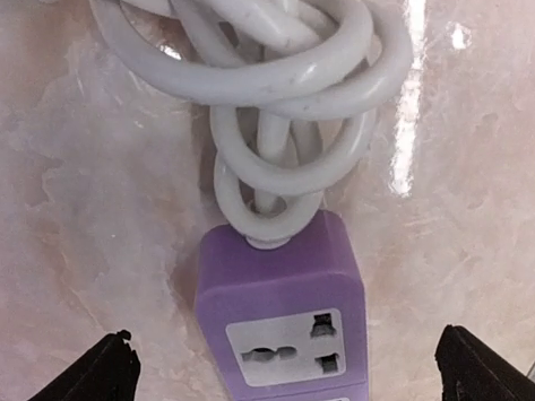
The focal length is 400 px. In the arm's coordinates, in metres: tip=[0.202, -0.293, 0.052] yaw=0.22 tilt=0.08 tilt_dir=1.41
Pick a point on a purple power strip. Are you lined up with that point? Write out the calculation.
Purple power strip: pixel (309, 278)
Going straight down, the gripper lands at: (282, 321)
Gap right in the image: about 0.007 m
Gap up in the image: about 0.015 m
Image right, in the arm's axes = (cos(yaw), sin(yaw)) = (cos(0.22), sin(0.22)) = (0.976, 0.218)
Image up, in the arm's axes = (-sin(yaw), cos(yaw)) = (-0.218, 0.976)
Move = gap right * image right + gap up * image up = 0.007 * (0.976, 0.218) + 0.015 * (-0.218, 0.976) = (0.004, 0.016) m
New position = tip + move = (0.202, -0.293) + (0.004, 0.016) = (0.206, -0.277) m
Distance to move = sqrt(0.004^2 + 0.016^2) = 0.016 m
Lined up (within 0.02 m)? 0.016 < 0.02, so yes
